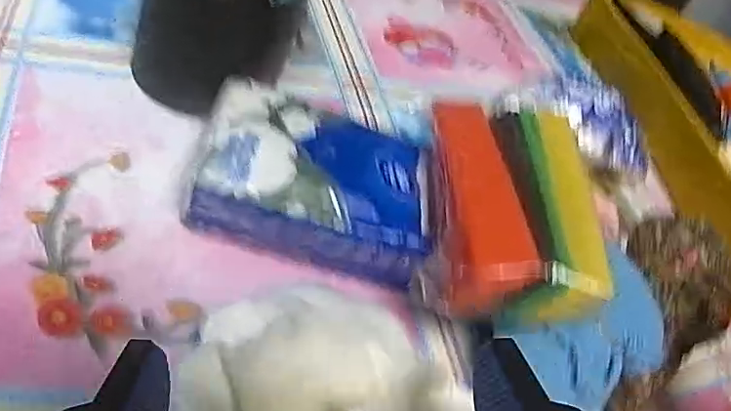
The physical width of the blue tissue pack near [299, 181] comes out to 4.7 centimeters.
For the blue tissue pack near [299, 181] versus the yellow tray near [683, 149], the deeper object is the yellow tray.
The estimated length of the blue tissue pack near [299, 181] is 6.7 centimeters.
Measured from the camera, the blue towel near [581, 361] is 14.7 centimeters away.
